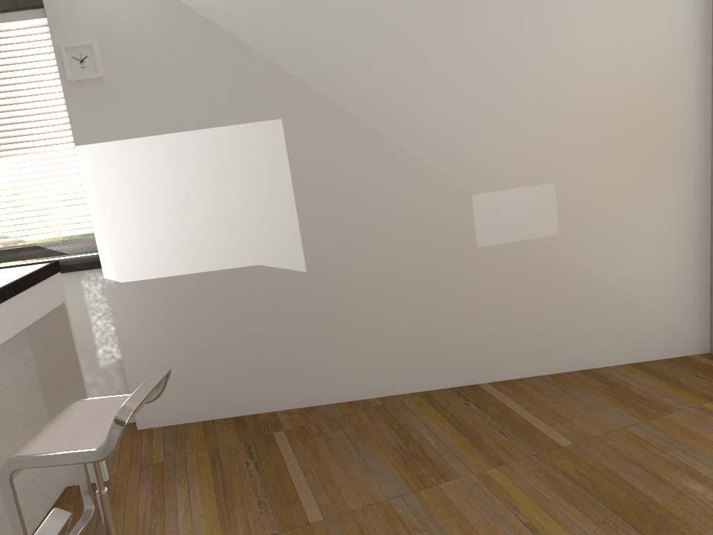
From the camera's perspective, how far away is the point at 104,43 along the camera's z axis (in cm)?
314

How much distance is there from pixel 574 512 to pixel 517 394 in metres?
1.07

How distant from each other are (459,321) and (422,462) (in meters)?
0.94

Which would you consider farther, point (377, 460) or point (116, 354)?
point (116, 354)

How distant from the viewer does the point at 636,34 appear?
326cm

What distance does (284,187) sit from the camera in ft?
11.0

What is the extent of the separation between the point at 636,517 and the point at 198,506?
1.83m

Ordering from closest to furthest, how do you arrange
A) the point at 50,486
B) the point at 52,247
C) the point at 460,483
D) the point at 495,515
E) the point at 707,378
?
the point at 495,515
the point at 460,483
the point at 50,486
the point at 707,378
the point at 52,247

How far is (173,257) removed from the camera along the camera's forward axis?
11.2ft

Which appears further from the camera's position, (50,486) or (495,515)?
(50,486)

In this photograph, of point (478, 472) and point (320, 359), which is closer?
point (478, 472)

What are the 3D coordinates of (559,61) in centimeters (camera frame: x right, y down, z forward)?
(108, -109, 327)

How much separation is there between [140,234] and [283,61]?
3.96 ft

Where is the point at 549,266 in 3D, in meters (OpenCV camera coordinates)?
(1.10, -0.01, 3.52)

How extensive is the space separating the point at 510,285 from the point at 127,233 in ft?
7.05

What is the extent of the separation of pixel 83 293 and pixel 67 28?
4.67 feet

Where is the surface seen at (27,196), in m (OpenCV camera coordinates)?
(-1.91, -0.42, 3.59)

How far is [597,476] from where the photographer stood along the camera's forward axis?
103 inches

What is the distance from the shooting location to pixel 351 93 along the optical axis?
10.7ft

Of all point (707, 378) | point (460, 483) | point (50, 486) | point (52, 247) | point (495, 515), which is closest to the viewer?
point (495, 515)

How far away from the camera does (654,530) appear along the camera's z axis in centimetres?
226

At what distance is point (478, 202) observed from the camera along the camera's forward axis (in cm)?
342

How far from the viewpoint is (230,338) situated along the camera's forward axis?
11.5 ft
